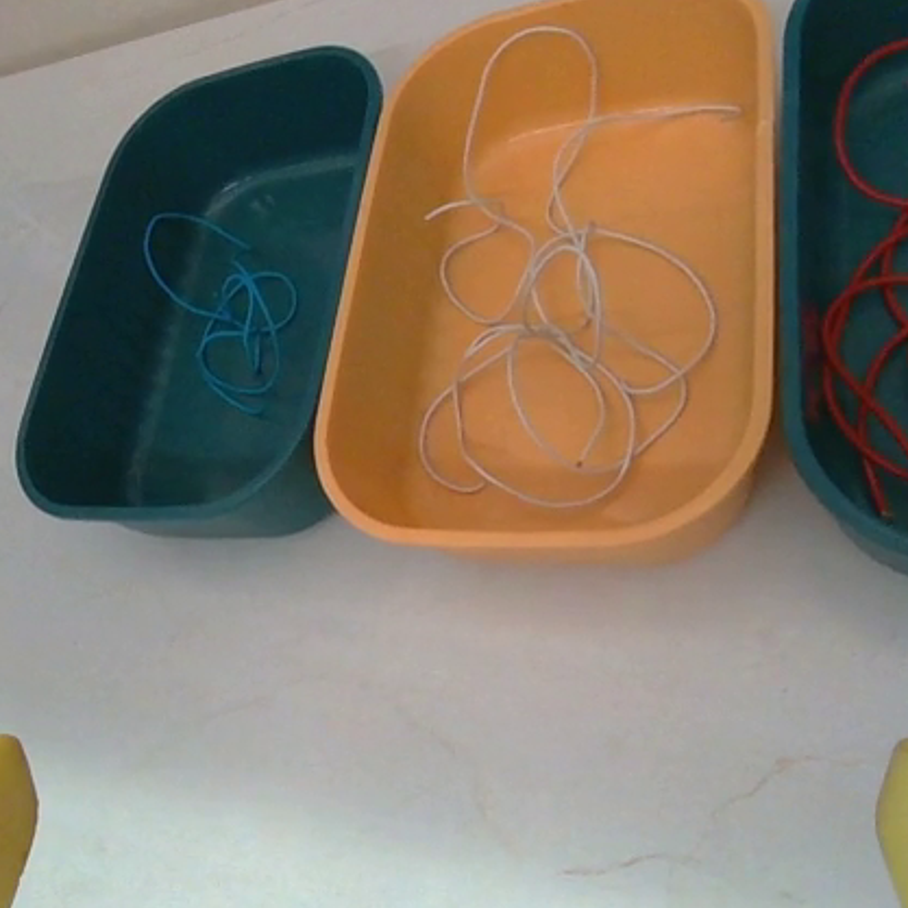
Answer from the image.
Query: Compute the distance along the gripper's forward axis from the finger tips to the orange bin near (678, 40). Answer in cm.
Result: 33.6 cm or so.
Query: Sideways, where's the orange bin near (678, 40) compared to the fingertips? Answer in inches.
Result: Best guess: 3.7 in right.
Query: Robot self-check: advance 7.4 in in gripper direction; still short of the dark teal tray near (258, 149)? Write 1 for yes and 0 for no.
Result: 1
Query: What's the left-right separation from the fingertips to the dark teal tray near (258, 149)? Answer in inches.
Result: 4.3 in left.
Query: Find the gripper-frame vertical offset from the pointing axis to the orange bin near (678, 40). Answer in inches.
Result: It's 3.0 in up.
